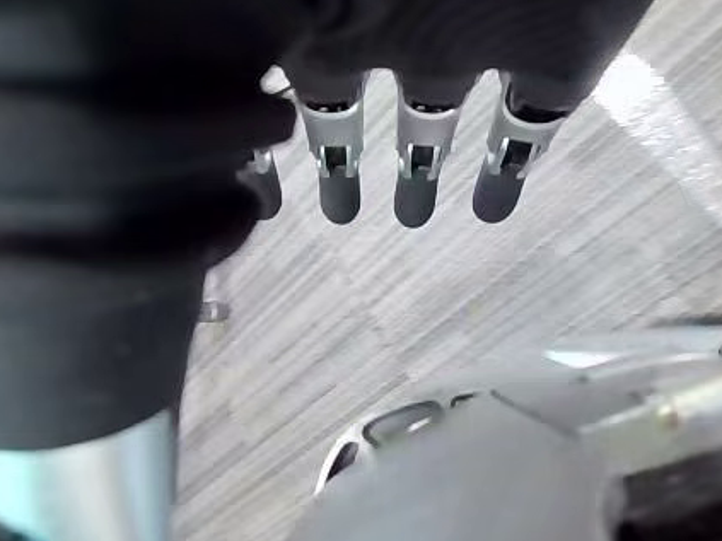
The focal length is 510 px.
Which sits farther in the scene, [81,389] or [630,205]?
[630,205]

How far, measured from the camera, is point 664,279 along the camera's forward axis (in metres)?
0.565

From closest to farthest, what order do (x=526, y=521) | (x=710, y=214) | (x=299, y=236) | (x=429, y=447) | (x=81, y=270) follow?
(x=81, y=270)
(x=526, y=521)
(x=429, y=447)
(x=710, y=214)
(x=299, y=236)

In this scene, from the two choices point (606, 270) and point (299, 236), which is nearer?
point (606, 270)

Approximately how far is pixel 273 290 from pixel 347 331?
147mm

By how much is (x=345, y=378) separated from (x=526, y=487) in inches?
24.20

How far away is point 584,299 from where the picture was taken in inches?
23.63

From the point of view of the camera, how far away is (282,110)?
62 mm

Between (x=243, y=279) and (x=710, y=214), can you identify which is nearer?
(x=710, y=214)

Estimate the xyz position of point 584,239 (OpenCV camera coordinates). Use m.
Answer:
(0.254, -0.034, 0.603)

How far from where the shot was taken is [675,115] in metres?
0.568

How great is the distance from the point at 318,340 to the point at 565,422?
60.0cm

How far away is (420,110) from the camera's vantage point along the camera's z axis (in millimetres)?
124

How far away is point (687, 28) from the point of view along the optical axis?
0.566 m

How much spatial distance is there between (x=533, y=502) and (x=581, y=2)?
11.7 cm

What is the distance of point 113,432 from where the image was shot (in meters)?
0.066

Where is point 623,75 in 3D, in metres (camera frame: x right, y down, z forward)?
(0.285, -0.210, 0.591)

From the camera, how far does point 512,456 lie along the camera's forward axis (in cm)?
16.2

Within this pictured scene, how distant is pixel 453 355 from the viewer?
2.198ft

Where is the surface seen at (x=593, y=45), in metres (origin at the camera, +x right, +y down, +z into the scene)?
(0.035, -0.034, 0.082)

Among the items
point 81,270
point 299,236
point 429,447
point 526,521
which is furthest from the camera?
point 299,236

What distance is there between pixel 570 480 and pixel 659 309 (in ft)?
1.626

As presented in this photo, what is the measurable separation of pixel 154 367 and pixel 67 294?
0.056ft
